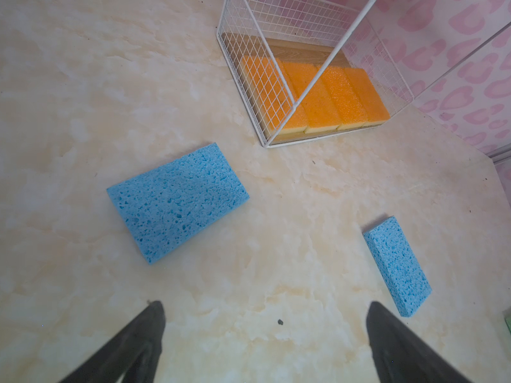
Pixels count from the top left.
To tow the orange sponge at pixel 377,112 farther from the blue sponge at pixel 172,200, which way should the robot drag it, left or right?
right

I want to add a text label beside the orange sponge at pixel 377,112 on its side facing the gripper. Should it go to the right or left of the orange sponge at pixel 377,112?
left

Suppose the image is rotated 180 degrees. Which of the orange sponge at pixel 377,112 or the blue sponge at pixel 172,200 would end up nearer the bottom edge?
the orange sponge

